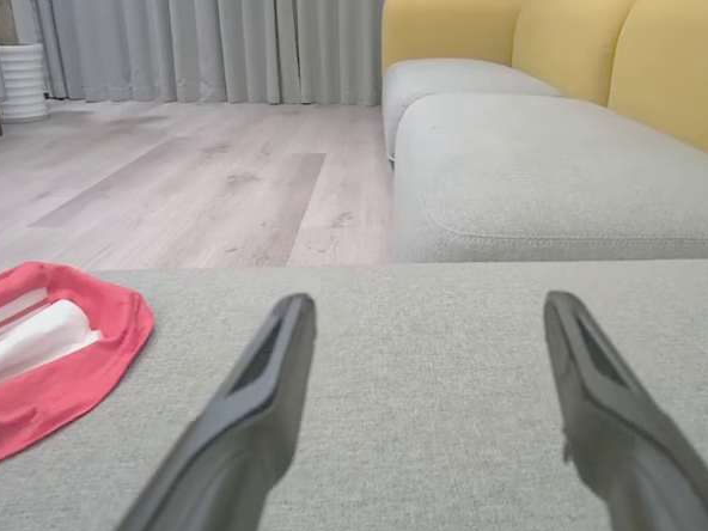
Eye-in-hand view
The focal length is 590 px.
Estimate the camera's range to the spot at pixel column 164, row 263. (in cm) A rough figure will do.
142 cm
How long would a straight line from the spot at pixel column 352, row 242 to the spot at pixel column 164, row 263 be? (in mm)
452 mm
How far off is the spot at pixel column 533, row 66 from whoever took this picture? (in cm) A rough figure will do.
230 cm
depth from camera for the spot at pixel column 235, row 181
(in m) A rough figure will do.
2.08 m
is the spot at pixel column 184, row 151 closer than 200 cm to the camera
No
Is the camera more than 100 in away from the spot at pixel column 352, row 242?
No
